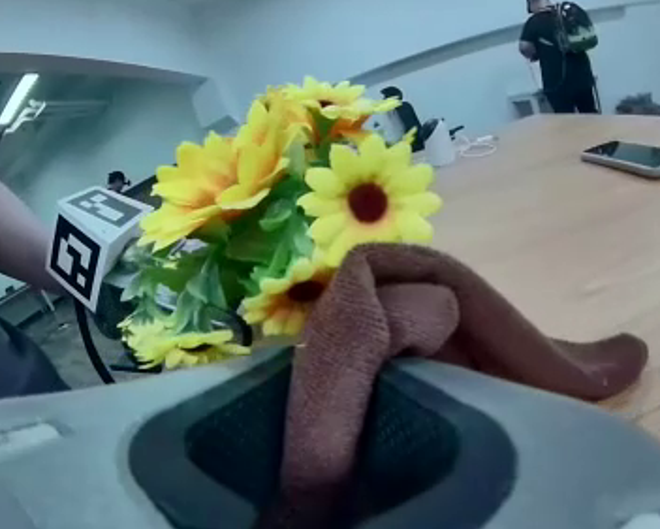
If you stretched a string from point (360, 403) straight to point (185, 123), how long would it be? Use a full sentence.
The straight-line distance between point (360, 403) and point (185, 123) is 12.5 feet.
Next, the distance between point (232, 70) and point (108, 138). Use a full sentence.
The distance of point (232, 70) from point (108, 138) is about 7.5 feet.
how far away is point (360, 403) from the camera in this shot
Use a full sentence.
The z-distance from the camera to point (360, 403) is 0.3 feet.
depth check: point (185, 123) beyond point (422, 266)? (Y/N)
Y
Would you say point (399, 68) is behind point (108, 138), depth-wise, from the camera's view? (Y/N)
N
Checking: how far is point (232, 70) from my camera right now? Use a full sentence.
Point (232, 70) lies at roughly 8.5 feet from the camera.
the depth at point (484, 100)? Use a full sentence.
The range from the camera to point (484, 100) is 7.7 feet.
